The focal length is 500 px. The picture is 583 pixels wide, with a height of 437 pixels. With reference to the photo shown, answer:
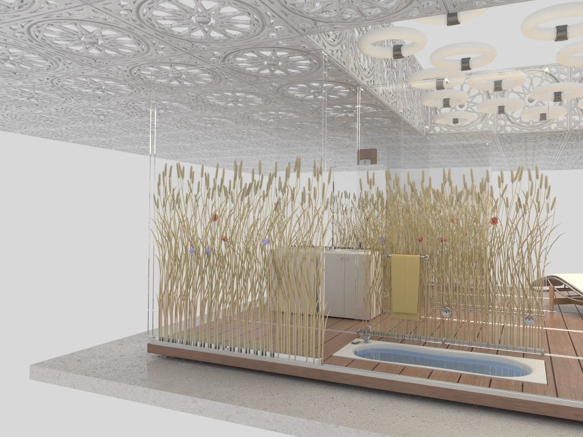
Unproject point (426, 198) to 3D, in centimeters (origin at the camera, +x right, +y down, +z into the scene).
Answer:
(134, -20, 501)

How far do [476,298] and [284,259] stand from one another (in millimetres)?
1938

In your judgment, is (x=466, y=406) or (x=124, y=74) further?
(x=124, y=74)

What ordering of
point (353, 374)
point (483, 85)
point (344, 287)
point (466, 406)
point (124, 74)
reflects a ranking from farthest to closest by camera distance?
point (344, 287) → point (124, 74) → point (483, 85) → point (353, 374) → point (466, 406)

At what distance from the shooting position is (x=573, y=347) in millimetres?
4848

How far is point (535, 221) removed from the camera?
460cm

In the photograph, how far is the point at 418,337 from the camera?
5.04 meters

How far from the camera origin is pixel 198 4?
3.74 m

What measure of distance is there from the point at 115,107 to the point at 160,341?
3.97 meters

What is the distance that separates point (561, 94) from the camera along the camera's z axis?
7.40m

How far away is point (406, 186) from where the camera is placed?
16.7ft

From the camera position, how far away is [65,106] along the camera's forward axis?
734cm

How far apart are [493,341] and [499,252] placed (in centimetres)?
84

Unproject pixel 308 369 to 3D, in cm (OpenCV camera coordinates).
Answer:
(14, 126, 421)

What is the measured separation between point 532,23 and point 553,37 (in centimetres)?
51

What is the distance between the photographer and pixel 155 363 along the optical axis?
474 cm

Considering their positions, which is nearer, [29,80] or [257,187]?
[257,187]

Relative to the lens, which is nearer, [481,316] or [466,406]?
[466,406]

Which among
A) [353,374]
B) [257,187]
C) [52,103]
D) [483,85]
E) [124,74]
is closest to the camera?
[353,374]

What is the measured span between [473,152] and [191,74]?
2772 mm

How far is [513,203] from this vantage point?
4.68 meters

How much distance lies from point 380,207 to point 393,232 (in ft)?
0.96

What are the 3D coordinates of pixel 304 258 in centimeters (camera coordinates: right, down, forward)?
(11, 33, 421)
